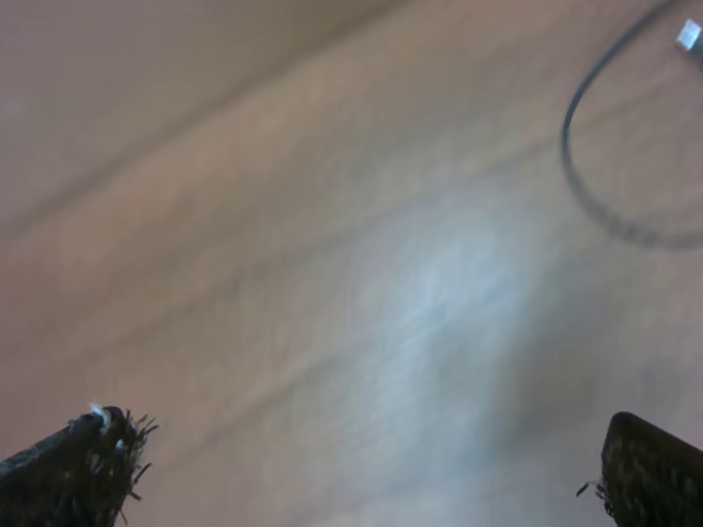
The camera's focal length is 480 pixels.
Pixel (x=201, y=445) sits 407 mm from the camera.
Pixel (x=305, y=420) sits 383 mm from the camera.
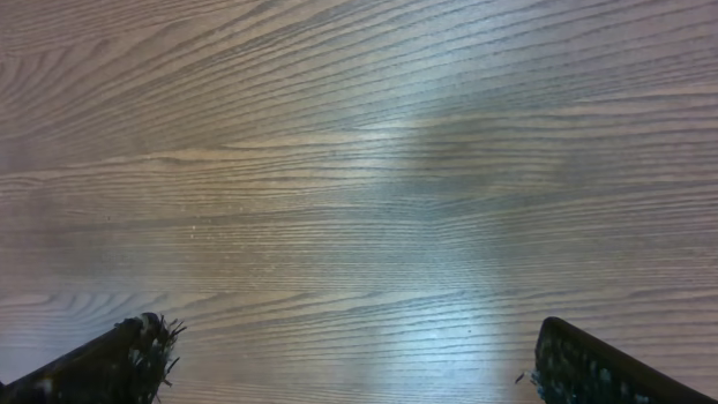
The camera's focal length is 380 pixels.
Pixel (x=529, y=357) sits 357 mm from the camera.
Pixel (x=553, y=85) sits 292 mm from the camera.
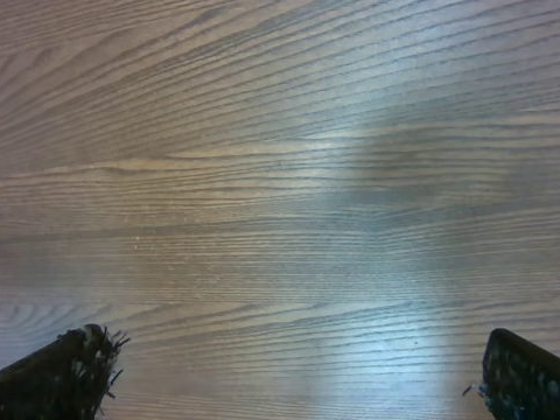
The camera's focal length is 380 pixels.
Pixel (x=308, y=56) sits 317 mm from the camera.
Pixel (x=375, y=319) sits 361 mm from the camera.
